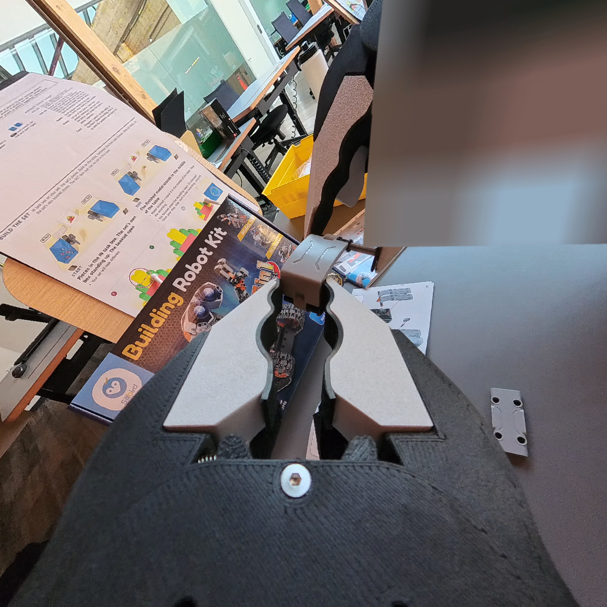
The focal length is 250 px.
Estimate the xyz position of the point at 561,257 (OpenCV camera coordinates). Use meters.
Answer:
(0.295, -0.053, 0.291)

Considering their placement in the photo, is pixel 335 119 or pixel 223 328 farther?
pixel 335 119

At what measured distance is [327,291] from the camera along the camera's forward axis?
0.122m

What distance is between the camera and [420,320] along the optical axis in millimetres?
341

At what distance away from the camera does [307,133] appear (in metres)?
3.342

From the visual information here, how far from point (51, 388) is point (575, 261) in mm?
1777

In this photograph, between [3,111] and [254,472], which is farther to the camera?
[3,111]

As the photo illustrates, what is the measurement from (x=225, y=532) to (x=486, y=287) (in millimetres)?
371

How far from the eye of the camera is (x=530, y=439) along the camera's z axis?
0.226 meters

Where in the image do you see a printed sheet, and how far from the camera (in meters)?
(82, 184), 0.353 meters

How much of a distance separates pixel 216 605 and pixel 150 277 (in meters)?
0.408

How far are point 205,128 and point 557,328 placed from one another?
4.767 m

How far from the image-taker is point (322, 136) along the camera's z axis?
0.493ft

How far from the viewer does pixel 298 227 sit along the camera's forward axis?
66.5cm

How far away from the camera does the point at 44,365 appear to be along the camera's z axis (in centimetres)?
116.9

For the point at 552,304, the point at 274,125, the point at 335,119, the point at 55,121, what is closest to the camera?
the point at 335,119

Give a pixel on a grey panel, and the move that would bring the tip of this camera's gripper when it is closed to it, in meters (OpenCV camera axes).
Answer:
(309, 262), offset (0.003, -0.007, -0.021)

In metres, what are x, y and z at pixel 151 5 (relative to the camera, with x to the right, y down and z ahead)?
(-2.275, -4.448, 3.806)

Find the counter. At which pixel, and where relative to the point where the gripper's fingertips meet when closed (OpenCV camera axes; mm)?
(492,328), offset (216, 43, 138)

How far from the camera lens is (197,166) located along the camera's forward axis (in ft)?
1.467
